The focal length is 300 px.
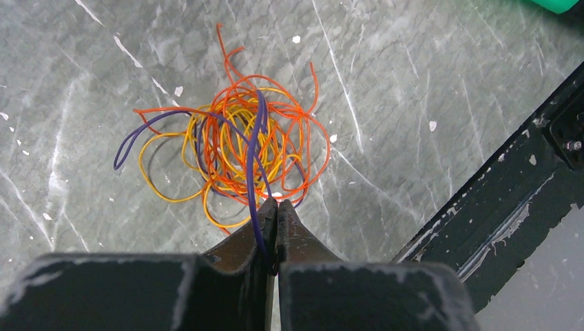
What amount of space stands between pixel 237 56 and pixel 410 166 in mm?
195

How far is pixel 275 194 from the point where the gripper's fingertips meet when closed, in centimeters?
12.2

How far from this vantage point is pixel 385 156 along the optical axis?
0.29 meters

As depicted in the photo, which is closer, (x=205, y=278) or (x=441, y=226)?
(x=205, y=278)

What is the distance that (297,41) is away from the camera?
10.44 inches

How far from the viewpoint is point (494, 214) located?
0.32m

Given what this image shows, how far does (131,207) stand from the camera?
24.7 cm

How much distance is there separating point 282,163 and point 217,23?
0.13 meters

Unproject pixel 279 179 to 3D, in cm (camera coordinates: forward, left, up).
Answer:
(27.0, 1.1, -1.1)

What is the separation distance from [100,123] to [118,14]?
8.8 centimetres

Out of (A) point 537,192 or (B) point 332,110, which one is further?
(A) point 537,192

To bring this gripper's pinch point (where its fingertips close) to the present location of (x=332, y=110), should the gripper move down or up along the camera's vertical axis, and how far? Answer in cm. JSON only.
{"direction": "up", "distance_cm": 7.0}

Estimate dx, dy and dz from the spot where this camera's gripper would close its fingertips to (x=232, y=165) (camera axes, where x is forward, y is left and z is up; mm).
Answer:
(105, 44, 19)

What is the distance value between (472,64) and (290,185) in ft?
0.74

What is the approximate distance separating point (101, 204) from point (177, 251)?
0.238ft

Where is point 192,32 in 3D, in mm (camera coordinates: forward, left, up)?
(247, 82, 113)

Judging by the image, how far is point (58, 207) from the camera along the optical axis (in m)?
0.24

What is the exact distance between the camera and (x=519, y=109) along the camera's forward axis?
1.048ft

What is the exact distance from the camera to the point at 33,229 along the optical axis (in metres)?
0.23

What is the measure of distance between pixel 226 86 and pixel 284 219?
7.08 inches

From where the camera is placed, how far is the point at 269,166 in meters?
0.26

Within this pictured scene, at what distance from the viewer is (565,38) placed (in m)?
0.33

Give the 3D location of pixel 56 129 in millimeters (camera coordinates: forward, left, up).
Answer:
(231, 185, 29)

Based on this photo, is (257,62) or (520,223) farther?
(520,223)

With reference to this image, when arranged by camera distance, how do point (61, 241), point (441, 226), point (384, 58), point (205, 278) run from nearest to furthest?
point (205, 278)
point (61, 241)
point (384, 58)
point (441, 226)

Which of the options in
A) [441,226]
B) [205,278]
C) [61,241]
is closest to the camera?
[205,278]

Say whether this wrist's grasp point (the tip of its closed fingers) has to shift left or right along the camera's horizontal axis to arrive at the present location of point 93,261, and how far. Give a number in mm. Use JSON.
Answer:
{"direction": "left", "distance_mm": 17}
